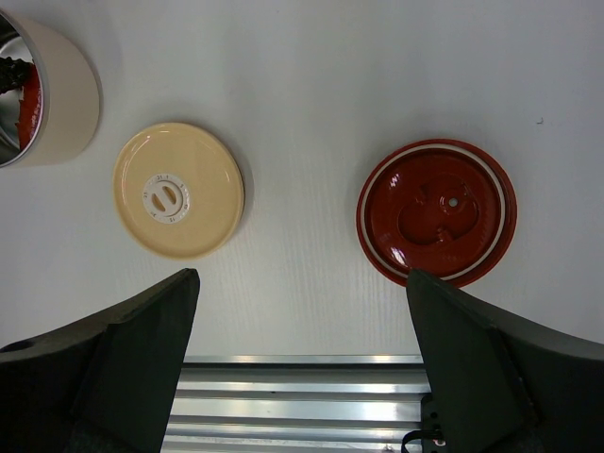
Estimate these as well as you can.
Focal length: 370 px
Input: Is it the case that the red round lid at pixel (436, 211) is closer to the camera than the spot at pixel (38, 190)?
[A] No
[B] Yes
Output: [B] Yes
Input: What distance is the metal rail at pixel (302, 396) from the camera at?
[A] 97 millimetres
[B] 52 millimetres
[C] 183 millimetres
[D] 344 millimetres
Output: [D] 344 millimetres
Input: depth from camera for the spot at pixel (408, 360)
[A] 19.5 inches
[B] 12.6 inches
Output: [B] 12.6 inches
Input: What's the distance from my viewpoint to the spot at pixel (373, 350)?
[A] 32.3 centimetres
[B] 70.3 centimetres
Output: [A] 32.3 centimetres
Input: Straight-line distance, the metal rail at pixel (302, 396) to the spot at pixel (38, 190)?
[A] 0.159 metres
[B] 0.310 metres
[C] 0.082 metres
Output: [B] 0.310 metres
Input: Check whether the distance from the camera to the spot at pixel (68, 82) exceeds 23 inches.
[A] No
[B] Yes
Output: [A] No
